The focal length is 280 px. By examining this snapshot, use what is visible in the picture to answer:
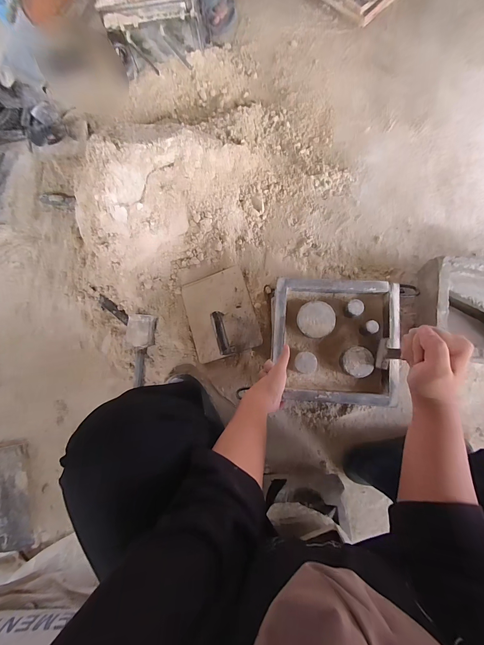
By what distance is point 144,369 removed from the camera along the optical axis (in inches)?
27.20

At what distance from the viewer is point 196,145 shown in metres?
0.631

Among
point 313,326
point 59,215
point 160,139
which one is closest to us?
point 313,326

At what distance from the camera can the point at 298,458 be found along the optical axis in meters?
0.647

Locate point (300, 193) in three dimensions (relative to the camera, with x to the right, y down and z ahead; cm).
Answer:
(15.0, -33.1, 72.0)

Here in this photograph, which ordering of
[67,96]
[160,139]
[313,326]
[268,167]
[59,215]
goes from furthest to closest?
[67,96]
[59,215]
[268,167]
[160,139]
[313,326]

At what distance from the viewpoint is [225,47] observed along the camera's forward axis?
2.608 feet

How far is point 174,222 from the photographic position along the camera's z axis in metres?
0.681

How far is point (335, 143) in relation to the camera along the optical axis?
73.8 cm

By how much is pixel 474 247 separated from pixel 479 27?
564 mm

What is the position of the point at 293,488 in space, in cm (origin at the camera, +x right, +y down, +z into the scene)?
(10.6, 34.0, 57.7)

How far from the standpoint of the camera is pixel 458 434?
314mm

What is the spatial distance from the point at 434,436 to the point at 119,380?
2.116ft

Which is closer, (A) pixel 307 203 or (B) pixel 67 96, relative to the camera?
(A) pixel 307 203

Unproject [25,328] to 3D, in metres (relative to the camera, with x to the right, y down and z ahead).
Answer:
(-0.574, 0.016, 0.746)

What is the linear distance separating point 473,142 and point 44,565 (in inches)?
56.83

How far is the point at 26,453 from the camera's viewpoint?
2.269 ft

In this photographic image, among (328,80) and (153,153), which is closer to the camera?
(153,153)

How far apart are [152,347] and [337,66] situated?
2.892ft

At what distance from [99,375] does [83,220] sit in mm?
373

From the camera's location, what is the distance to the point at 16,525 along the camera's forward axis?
2.225ft

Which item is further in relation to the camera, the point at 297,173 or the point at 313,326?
the point at 297,173

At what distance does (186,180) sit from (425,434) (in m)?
0.655
